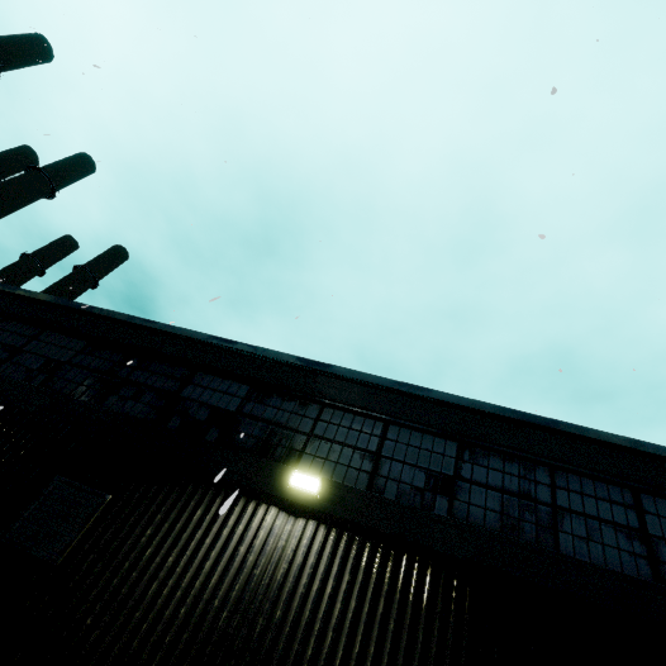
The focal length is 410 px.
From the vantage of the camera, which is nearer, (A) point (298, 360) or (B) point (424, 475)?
(B) point (424, 475)

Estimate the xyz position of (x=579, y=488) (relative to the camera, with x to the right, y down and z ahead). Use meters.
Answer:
(3.80, 2.41, 6.20)

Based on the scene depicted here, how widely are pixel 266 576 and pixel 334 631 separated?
1.05 metres

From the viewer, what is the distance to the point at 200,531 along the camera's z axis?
5.52m

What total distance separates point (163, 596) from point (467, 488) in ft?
14.6

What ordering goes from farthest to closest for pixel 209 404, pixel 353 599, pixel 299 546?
pixel 209 404 > pixel 299 546 > pixel 353 599

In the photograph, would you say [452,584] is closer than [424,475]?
Yes

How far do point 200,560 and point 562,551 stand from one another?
193 inches

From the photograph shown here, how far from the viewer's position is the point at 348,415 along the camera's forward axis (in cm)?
723

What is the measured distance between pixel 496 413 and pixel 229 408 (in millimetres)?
4721

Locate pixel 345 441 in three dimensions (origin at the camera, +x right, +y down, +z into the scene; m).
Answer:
(0.21, 1.86, 6.82)

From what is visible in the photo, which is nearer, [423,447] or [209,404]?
[423,447]

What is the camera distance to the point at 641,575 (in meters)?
5.26

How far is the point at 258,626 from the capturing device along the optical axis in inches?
184

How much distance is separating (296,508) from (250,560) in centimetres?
91

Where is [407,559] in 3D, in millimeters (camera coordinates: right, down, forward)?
(979, 3000, 5262)

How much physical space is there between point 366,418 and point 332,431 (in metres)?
0.67

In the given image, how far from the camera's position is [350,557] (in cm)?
527

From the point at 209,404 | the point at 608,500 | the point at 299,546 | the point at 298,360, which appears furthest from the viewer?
the point at 298,360

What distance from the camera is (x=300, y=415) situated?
722 cm

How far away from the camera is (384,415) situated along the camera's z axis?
23.3 feet

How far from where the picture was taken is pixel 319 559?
207 inches

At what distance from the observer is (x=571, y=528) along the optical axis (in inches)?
225
